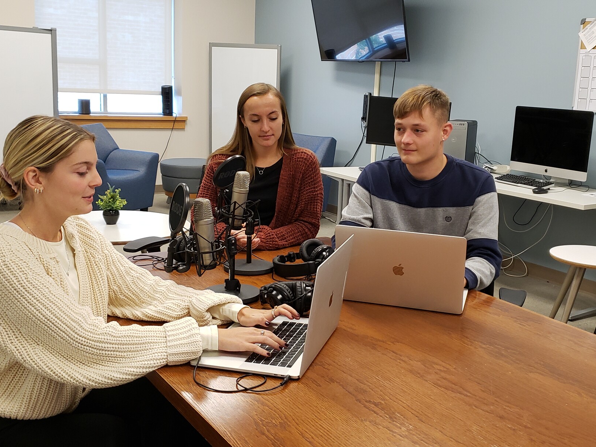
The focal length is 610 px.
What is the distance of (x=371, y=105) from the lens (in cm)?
468

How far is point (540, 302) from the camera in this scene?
3.62 meters

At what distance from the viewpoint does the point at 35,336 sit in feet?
3.93

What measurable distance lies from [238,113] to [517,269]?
9.00ft

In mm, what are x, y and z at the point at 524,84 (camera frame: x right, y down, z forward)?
(1537, -945, 4055)

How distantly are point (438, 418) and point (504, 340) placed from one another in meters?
0.41

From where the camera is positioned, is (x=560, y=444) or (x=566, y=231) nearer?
(x=560, y=444)

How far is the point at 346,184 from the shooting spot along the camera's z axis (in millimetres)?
4669

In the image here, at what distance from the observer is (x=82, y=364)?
1208 millimetres

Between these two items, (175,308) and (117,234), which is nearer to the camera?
(175,308)

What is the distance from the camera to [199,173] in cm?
574

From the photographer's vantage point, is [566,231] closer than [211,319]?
No

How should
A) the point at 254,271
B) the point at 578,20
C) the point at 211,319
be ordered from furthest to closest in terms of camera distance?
the point at 578,20, the point at 254,271, the point at 211,319

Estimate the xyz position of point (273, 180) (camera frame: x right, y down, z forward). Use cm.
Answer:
(-10, -17, 243)

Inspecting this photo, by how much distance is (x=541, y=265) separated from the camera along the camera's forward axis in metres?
4.13

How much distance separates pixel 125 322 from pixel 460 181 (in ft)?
3.57

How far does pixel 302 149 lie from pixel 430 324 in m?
1.14

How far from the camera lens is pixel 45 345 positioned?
120 centimetres

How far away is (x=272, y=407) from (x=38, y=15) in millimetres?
5921

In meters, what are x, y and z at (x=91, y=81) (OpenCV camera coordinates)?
(-2.09, -1.44, 6.35)

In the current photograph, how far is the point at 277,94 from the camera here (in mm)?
2333

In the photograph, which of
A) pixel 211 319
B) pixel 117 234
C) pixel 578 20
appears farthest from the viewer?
pixel 578 20

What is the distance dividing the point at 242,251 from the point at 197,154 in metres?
5.09
